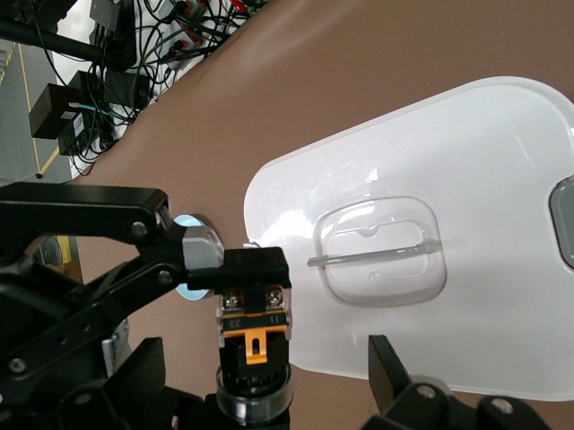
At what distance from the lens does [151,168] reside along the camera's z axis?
86.1 centimetres

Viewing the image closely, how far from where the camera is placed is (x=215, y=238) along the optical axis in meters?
0.155

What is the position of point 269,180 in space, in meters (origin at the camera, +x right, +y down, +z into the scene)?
(-0.022, -0.041, 0.394)

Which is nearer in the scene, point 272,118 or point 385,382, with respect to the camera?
point 385,382

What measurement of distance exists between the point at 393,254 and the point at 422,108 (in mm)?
127

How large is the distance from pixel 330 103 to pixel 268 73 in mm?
143

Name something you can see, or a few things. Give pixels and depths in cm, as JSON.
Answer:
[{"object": "switch", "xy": [256, 305], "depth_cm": 14.8}]

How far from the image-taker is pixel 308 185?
36.2cm

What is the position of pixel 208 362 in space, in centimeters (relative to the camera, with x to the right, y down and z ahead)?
(-17.3, 31.4, 74.3)

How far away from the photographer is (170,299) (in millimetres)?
813

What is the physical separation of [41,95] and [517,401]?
54.20 inches

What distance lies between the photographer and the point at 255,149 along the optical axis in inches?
24.59

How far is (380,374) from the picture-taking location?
127mm

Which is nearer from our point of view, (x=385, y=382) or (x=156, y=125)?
(x=385, y=382)

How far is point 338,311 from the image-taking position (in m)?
0.351

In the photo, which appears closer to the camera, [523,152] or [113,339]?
[113,339]

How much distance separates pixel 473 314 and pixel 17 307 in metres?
0.289

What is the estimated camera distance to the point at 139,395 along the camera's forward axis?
0.408 feet
